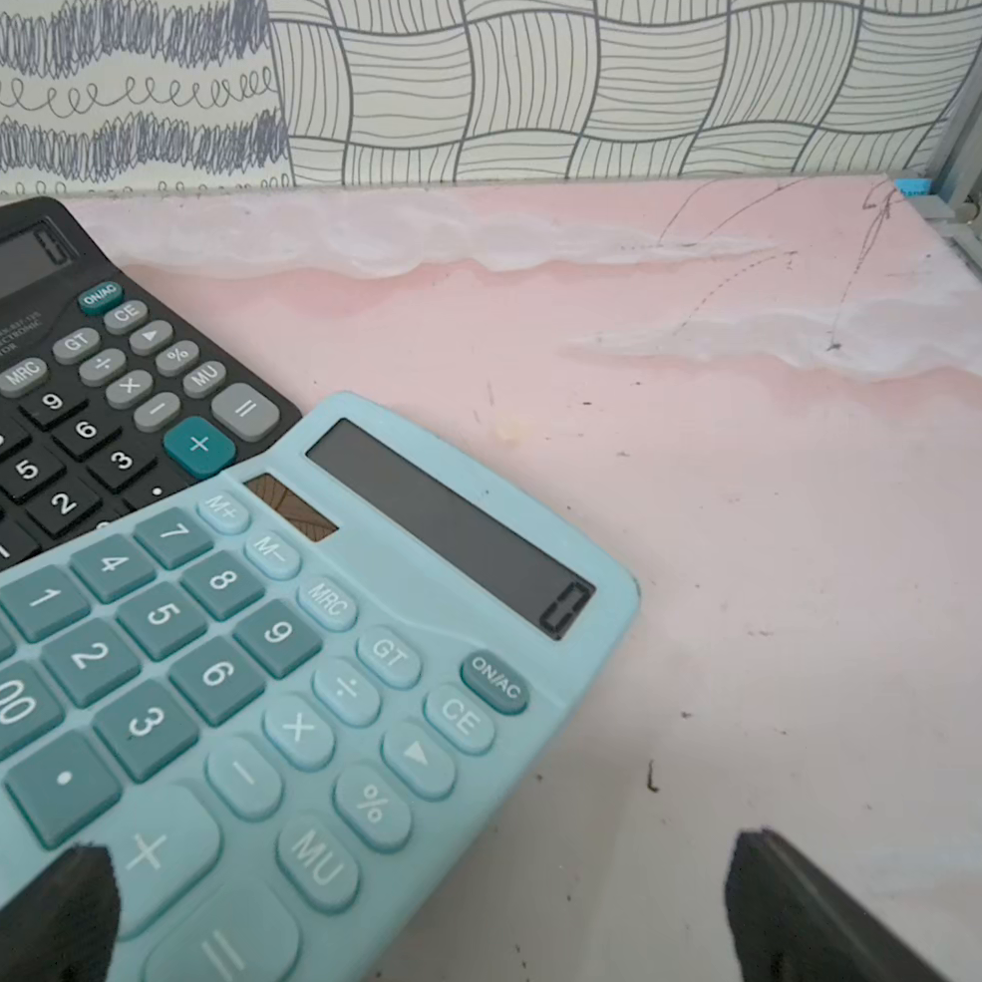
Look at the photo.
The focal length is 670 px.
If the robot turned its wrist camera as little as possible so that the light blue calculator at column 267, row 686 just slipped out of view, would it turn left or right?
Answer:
Right.
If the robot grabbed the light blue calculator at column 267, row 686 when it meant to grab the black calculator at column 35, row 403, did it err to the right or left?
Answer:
Right.
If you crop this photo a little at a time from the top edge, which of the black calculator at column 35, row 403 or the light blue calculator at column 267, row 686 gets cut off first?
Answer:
The black calculator.
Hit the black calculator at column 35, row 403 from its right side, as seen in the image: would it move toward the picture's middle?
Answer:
No.
